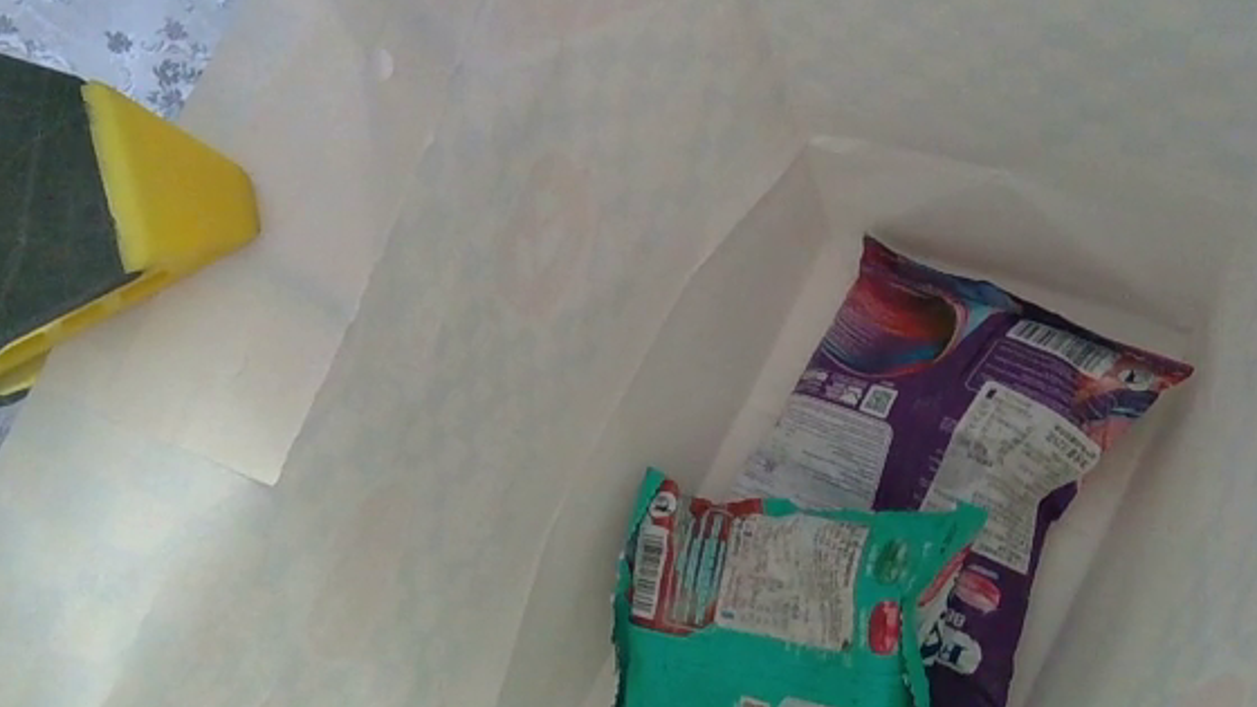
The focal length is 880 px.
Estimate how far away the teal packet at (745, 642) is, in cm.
33.1
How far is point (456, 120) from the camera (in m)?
0.233
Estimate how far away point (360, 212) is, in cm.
21.4
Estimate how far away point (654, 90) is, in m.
0.284
